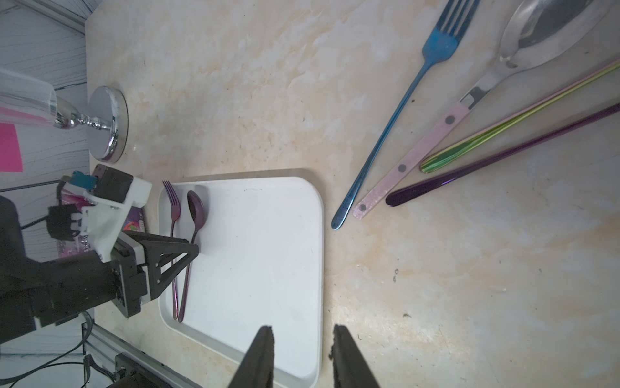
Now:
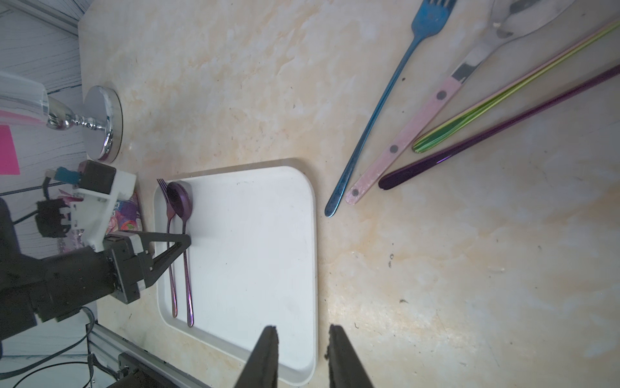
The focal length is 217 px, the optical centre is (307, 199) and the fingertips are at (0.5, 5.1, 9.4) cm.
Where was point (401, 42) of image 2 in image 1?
[412, 66]
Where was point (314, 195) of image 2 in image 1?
[322, 207]
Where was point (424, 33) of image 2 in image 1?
[434, 59]
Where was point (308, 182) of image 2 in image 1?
[317, 193]
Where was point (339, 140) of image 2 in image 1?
[348, 155]
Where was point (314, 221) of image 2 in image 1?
[321, 232]
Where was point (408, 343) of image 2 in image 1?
[410, 356]
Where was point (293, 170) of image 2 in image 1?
[302, 181]
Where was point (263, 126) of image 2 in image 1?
[272, 137]
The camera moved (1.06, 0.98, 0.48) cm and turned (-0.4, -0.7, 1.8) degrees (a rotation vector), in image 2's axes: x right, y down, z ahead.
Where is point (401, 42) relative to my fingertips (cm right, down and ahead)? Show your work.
Same point in image 1: (412, 66)
Lens distortion: small, but non-square pixels can throw off triangulation
Estimated depth ≈ 17.7 cm
Right of the camera ≈ 7.7 cm
Down from the camera ≈ -11.9 cm
From the fingertips = (right, down, depth) - fingertips = (7.7, -11.9, 17.7) - (0.5, 5.1, 9.4) = (7.2, -17.0, 8.3) cm
Between the fingers? no
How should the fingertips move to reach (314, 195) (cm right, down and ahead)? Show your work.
Same point in image 1: (322, 207)
Lens distortion: small, but non-square pixels can throw off triangulation
Estimated depth ≈ 21.8 cm
Right of the camera = (x - centre x) * depth / focal length = (314 - 307) * 21.8 / 217 = 0.7 cm
Down from the camera = (y - centre y) * depth / focal length = (195 - 199) * 21.8 / 217 = -0.4 cm
From the fingertips = (right, down, depth) - fingertips = (0.7, -0.4, 21.8) - (0.5, 5.1, 9.4) = (0.2, -5.5, 12.4) cm
Between the fingers? no
